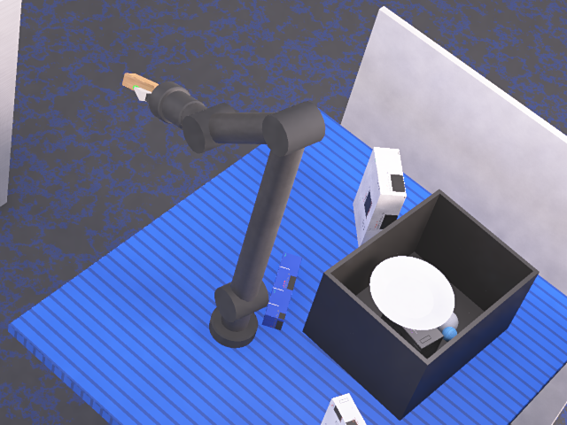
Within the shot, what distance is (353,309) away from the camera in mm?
2898

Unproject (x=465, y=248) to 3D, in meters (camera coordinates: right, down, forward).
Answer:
(0.421, 0.083, 3.156)

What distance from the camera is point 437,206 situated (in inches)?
124.29

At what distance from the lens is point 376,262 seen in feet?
10.228

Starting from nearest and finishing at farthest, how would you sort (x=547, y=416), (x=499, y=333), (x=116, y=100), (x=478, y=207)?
1. (x=499, y=333)
2. (x=478, y=207)
3. (x=547, y=416)
4. (x=116, y=100)

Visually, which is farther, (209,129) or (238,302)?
(238,302)

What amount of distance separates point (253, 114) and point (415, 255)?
818 millimetres

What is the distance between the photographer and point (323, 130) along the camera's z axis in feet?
8.329

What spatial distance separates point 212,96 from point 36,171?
69.6 cm

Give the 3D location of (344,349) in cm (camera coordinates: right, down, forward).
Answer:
(13.3, 30.0, 299.0)

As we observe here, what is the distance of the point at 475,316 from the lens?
3.198 m

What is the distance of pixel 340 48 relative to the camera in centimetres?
492.8

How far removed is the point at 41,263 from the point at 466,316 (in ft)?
4.696

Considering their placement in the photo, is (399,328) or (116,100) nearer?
(399,328)

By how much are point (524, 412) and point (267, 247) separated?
4.812 feet

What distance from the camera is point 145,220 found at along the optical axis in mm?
4229

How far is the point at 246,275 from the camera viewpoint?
2.842 meters

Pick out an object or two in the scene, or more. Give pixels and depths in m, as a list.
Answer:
- box [379,194]: 3.116 m
